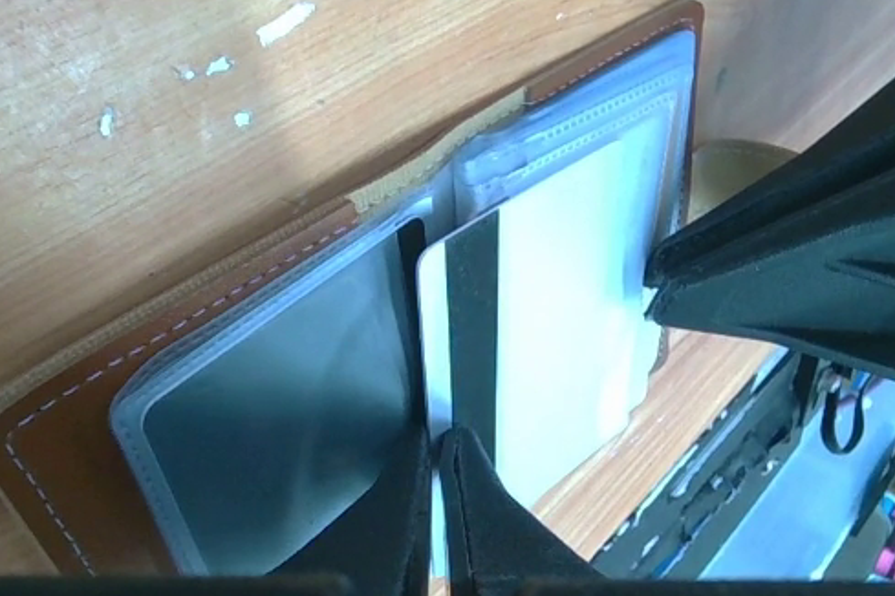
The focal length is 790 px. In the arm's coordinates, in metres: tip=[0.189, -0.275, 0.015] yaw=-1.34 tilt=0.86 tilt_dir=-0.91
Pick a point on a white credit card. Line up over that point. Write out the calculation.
White credit card: pixel (553, 300)
Spot straight below the gripper: (405, 410)
Gap right in the picture ≈ 0.030 m
Gap up in the picture ≈ 0.018 m
Picture right, in the arm's axes = (cos(yaw), sin(yaw)) = (cos(-1.34), sin(-1.34)) = (0.229, -0.973)
Picture up, in the arm's axes = (-sin(yaw), cos(yaw)) = (0.973, 0.229)
Move = gap right × picture right + gap up × picture up = 0.030 × (0.229, -0.973) + 0.018 × (0.973, 0.229) = (0.024, -0.025) m
Target = tip + move = (0.189, -0.275) + (0.024, -0.025) = (0.213, -0.300) m
Length of the move = √(0.024² + (-0.025)²) = 0.035 m
Lined up before moving (within 0.02 m)? 0.035 ≥ 0.02, so no
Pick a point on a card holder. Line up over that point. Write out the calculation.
Card holder: pixel (68, 419)
Spot straight below the gripper: (405, 410)
Gap right in the picture ≈ -0.061 m
Gap up in the picture ≈ 0.032 m
Picture right, in the arm's axes = (cos(yaw), sin(yaw)) = (cos(-1.34), sin(-1.34)) = (0.229, -0.973)
Picture up, in the arm's axes = (-sin(yaw), cos(yaw)) = (0.973, 0.229)
Move = gap right × picture right + gap up × picture up = -0.061 × (0.229, -0.973) + 0.032 × (0.973, 0.229) = (0.017, 0.067) m
Target = tip + move = (0.189, -0.275) + (0.017, 0.067) = (0.206, -0.208) m
Length of the move = √(0.017² + 0.067²) = 0.069 m
Lined up before moving (within 0.02 m)? 0.069 ≥ 0.02, so no
